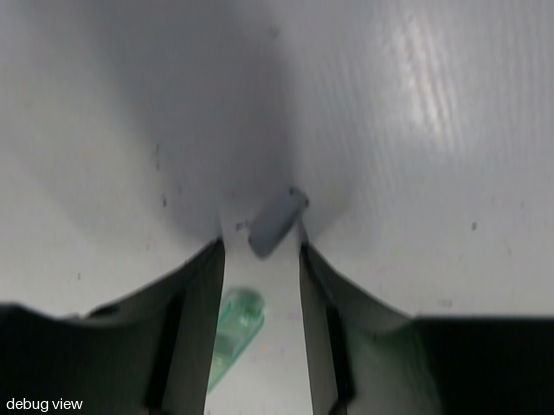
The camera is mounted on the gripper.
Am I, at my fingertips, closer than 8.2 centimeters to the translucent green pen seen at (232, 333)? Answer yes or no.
Yes.
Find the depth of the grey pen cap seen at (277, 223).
About 14.2 centimeters.
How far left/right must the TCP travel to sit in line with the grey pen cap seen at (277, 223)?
Right 0.7 centimeters.
